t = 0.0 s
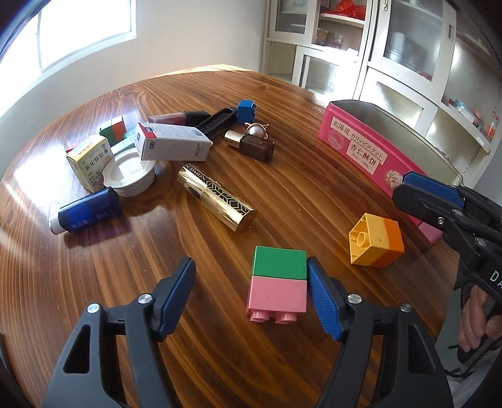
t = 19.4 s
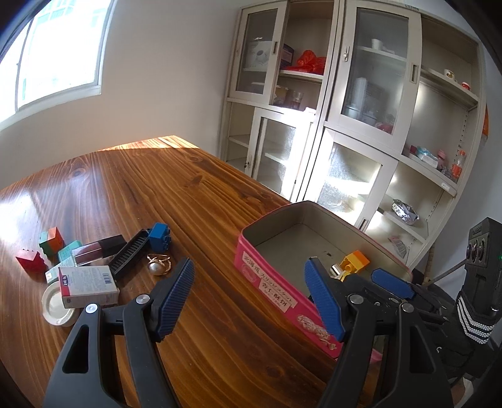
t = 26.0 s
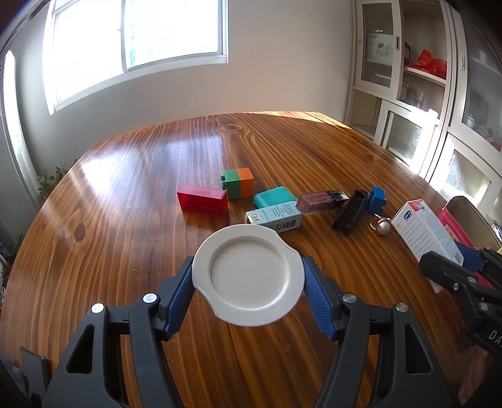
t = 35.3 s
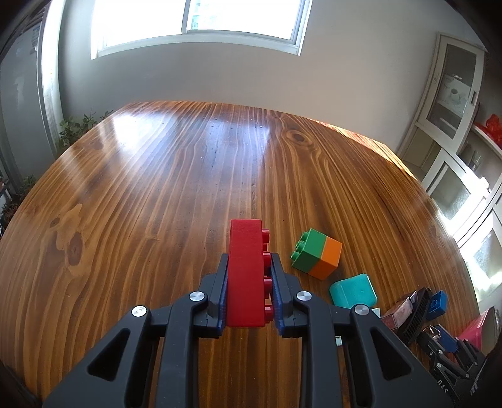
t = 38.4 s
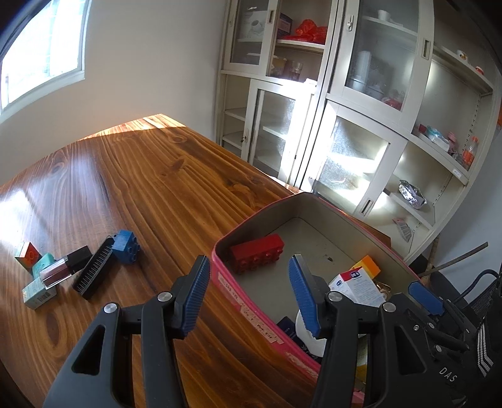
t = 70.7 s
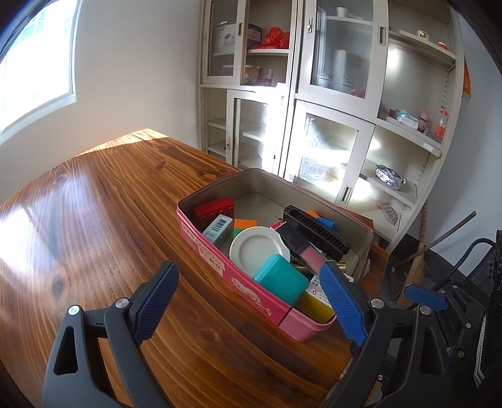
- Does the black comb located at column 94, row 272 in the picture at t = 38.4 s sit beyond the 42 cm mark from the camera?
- no
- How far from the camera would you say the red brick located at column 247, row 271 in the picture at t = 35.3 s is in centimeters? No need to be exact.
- About 10 cm.
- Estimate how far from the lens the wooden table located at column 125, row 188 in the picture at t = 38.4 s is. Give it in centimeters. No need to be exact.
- 31 cm, roughly.
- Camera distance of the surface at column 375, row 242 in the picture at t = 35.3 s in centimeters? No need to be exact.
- Somewhere near 23 cm.
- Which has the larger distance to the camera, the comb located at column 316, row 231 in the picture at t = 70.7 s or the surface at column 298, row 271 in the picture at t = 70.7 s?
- The comb located at column 316, row 231 in the picture at t = 70.7 s is deeper.
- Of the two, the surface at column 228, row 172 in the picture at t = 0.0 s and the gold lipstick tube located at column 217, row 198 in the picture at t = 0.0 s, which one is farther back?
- Farther: the surface at column 228, row 172 in the picture at t = 0.0 s
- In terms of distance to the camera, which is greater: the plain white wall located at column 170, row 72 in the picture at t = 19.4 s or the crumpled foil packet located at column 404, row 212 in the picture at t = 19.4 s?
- Farther: the plain white wall
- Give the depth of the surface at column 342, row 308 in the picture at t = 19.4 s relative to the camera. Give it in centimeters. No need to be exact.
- 7 cm, roughly.
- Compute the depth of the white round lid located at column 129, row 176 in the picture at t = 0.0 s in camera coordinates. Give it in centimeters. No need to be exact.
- Maybe 16 cm.
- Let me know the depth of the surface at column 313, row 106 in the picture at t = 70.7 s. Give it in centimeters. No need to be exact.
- Estimated at 84 cm.
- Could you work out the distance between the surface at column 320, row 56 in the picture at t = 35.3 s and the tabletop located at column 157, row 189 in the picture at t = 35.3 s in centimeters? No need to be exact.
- Close to 110 cm.
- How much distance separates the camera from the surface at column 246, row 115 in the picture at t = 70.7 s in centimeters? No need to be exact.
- 120 cm.
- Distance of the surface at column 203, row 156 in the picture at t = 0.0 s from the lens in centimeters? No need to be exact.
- I'd estimate 20 cm.
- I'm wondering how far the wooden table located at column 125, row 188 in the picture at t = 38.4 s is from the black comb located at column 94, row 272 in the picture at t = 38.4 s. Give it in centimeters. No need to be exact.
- That's roughly 18 cm.
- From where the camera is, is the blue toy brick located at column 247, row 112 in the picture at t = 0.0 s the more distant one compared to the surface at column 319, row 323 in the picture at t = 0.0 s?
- yes
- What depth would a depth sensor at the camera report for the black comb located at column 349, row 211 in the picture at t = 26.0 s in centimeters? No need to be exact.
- About 23 cm from the camera.
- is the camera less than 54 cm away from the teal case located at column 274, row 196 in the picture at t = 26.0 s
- yes
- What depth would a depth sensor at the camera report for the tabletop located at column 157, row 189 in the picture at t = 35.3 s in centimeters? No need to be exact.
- That's 23 cm.
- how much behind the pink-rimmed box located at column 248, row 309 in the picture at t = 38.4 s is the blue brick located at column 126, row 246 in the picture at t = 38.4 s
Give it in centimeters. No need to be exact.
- The blue brick located at column 126, row 246 in the picture at t = 38.4 s sits 4 cm further back.
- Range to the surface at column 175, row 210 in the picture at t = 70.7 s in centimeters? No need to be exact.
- 33 cm.
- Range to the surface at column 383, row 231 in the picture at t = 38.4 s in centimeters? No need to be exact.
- I'd say 92 cm.
